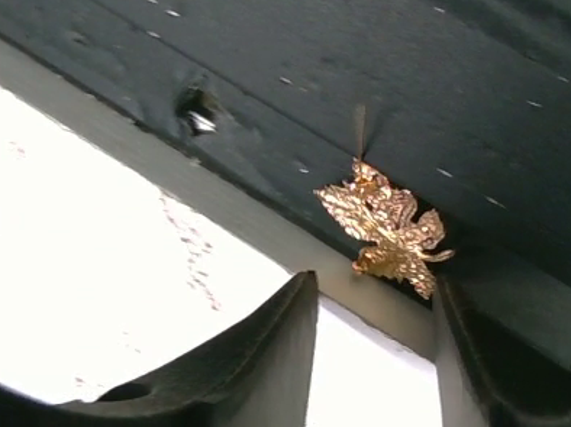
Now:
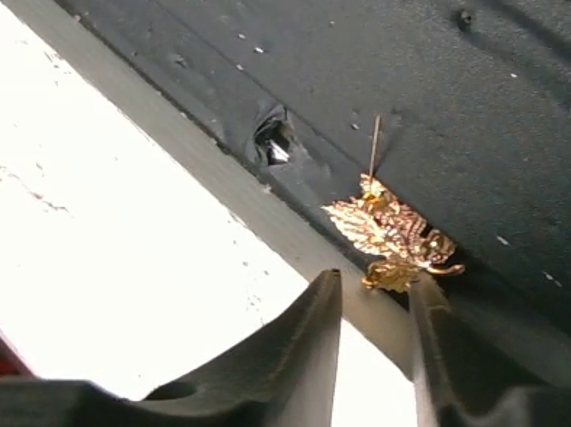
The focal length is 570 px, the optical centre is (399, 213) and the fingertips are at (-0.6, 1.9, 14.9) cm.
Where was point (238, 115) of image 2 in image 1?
[154, 89]
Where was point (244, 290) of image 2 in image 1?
[185, 269]
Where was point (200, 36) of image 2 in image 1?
[103, 6]
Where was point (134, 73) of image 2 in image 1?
[26, 57]
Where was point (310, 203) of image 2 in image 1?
[244, 171]
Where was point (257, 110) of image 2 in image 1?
[174, 82]
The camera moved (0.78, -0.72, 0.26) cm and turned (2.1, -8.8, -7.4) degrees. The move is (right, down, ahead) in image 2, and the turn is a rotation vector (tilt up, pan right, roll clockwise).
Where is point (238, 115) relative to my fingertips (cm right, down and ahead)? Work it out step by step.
Match in image 1: (154, 89)
Lens distortion: small
With the camera's turn undone = (154, 89) rotated by (-2.1, 8.8, 7.4) degrees = (269, 93)
Parallax in x = 269 - 238 = 31 px
Pixels from centre = 269 - 399 = -130 px
Depth = (focal length * move right - pixels from centre * move ahead) / parallax = (570 * 0.78 - (-130) * 0.26) / 31 = (444.6 - (-33.8)) / 31 = 478.4 / 31 = 15.4 cm
Right of the camera = (x - centre x) * depth / focal length = (238 - 399) * 15.4 / 570 = -4.3 cm
Down from the camera = (y - centre y) * depth / focal length = (115 - 213) * 15.4 / 570 = -2.6 cm
From the fingertips = (right, down, depth) - fingertips = (-4.3, -2.6, 15.4) - (-0.6, 1.9, 14.9) = (-3.7, -4.5, 0.5) cm
Between the fingers? no
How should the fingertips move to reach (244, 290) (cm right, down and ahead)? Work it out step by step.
Match in image 1: (185, 269)
Lens distortion: small
With the camera's turn undone = (185, 269) rotated by (-2.1, 8.8, 7.4) degrees = (273, 266)
Parallax in x = 273 - 244 = 29 px
Pixels from centre = 273 - 399 = -126 px
Depth = (focal length * move right - pixels from centre * move ahead) / parallax = (570 * 0.78 - (-126) * 0.26) / 29 = (444.6 - (-32.76)) / 29 = 477.36 / 29 = 16.5 cm
Right of the camera = (x - centre x) * depth / focal length = (244 - 399) * 16.5 / 570 = -4.5 cm
Down from the camera = (y - centre y) * depth / focal length = (290 - 213) * 16.5 / 570 = 2.2 cm
From the fingertips = (right, down, depth) - fingertips = (-4.5, 2.2, 16.5) - (-0.6, 1.9, 14.9) = (-3.9, 0.3, 1.6) cm
Between the fingers? maybe
